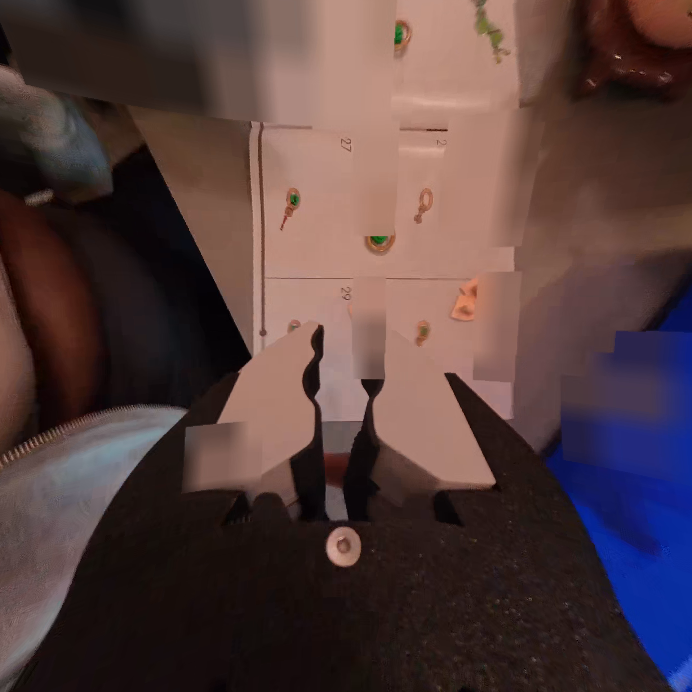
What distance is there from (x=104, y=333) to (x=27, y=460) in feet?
0.368

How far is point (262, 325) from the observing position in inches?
7.76

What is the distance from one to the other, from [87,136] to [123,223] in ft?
0.264

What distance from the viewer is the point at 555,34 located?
0.198 m

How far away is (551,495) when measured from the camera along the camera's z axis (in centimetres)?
6.1

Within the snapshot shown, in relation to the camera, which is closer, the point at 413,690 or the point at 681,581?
the point at 413,690

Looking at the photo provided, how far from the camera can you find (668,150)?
7.91 inches

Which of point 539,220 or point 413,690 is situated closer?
point 413,690

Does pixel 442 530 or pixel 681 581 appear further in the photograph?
pixel 681 581

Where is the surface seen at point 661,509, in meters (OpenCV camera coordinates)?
(0.134, 0.070, 0.123)

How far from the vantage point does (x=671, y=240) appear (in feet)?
0.664

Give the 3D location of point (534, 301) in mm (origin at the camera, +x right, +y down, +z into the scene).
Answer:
(131, -31, 201)

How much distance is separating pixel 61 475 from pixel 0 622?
6.1 cm

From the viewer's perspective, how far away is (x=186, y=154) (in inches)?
7.61

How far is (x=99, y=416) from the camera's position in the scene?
7.09 inches

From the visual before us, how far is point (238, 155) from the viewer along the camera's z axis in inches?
7.65

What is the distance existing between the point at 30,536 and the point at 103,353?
12.9 cm

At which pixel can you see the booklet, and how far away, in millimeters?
(310, 254), 197 millimeters
